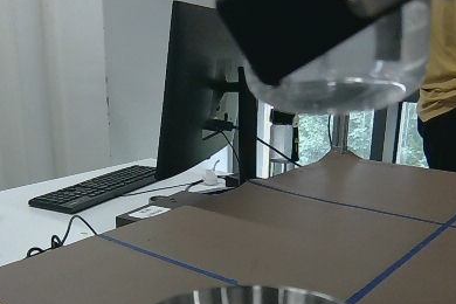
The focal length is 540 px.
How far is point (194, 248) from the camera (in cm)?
78.9
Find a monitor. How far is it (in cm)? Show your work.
Location: (209, 104)
Edges: (206, 160), (211, 9)
Span in the image = √((211 − 206)² + (160 − 9)²) = 151 px
Physical span ≈ 31.7 cm
Depth = focal length × physical span / span in the image = 540 × 31.7 / 151 = 113.4 cm
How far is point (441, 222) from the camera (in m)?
0.905
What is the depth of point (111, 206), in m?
1.326
